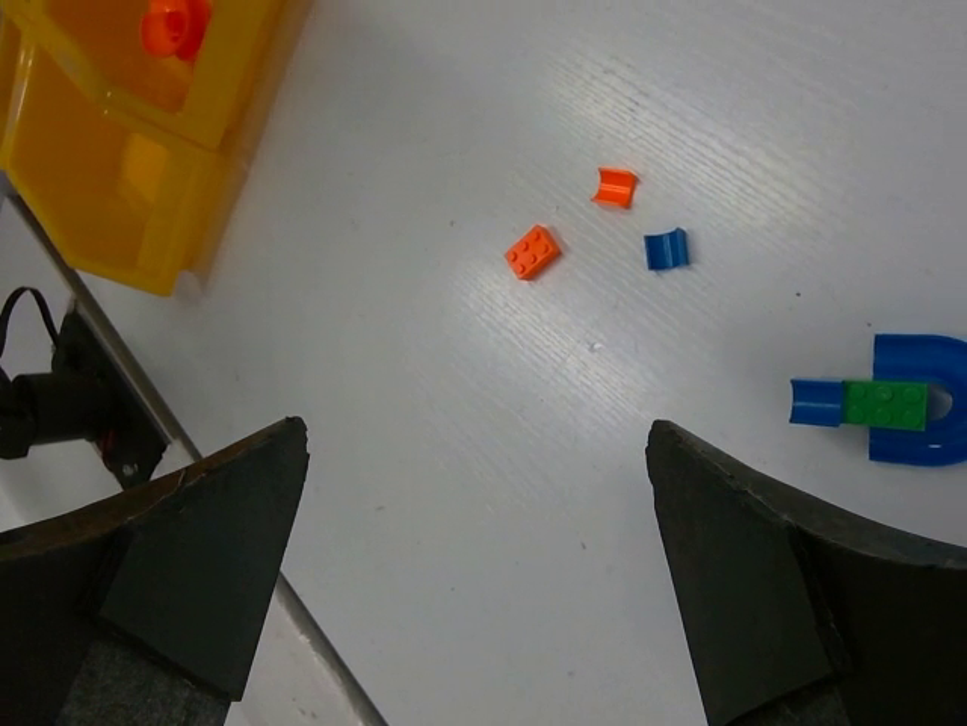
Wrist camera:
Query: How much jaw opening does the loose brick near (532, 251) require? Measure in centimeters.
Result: The estimated width of the loose brick near (532, 251) is 2.7 cm.
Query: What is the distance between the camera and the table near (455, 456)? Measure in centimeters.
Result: The distance between the lens and the table near (455, 456) is 33.5 cm.
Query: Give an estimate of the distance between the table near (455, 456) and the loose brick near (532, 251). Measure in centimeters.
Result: From the table near (455, 456) to the loose brick near (532, 251) it is 12.2 cm.
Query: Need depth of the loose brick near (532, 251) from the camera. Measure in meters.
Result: The z-distance from the camera to the loose brick near (532, 251) is 0.294 m.
